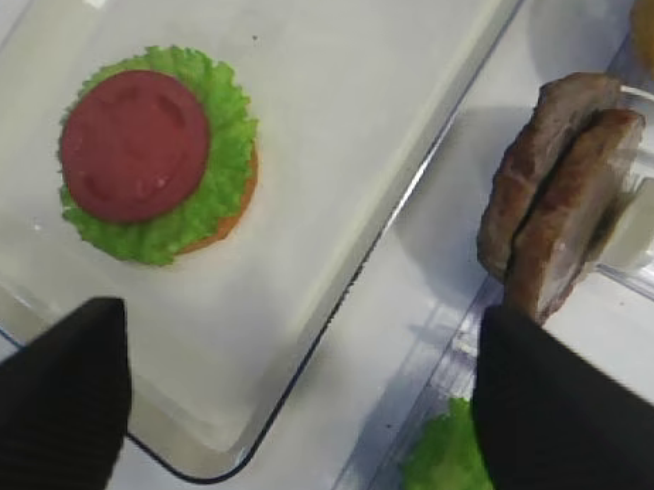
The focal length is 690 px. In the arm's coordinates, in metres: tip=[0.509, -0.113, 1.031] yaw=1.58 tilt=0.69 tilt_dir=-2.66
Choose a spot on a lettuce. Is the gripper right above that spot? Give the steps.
Lettuce: at (156, 241)
Going straight down, the gripper lands at: (469, 346)
Offset right in the image ≈ -0.151 m
Offset up in the image ≈ 0.052 m
Image right, in the arm's axes = (cos(yaw), sin(yaw)) = (cos(1.58), sin(1.58)) = (-0.009, 1.000)
Image up, in the arm's axes = (-sin(yaw), cos(yaw)) = (-1.000, -0.009)
Move = offset right · image right + offset up · image up = -0.151 · (-0.009, 1.000) + 0.052 · (-1.000, -0.009) = (-0.051, -0.151) m
Target = tip + move = (0.509, -0.113) + (-0.051, -0.151) = (0.458, -0.264) m
Distance to move = √((-0.051)² + (-0.151)²) = 0.159 m
Lined up (within 0.02 m)? 0.159 ≥ 0.02, so no
